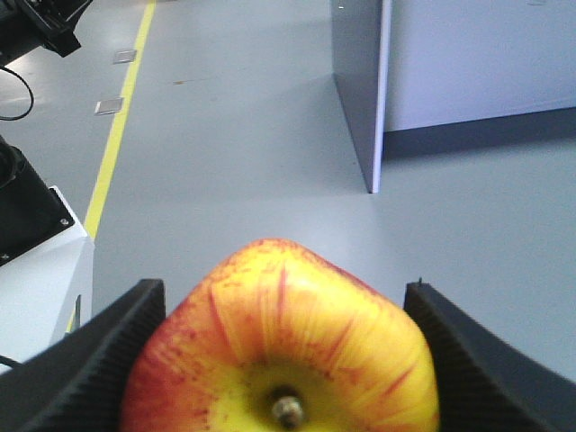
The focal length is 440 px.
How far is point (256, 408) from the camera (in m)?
0.091
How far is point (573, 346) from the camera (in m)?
1.143
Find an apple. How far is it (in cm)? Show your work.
Location: (281, 344)
Opposite edges: (153, 335), (422, 335)
Apparent size = 422 - 153 = 269 px
Real size: about 5.7 cm
Distance from the camera = focal length * real size / apparent size = 440 * 5.7 / 269 = 9.3 cm
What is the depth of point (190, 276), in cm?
142.2
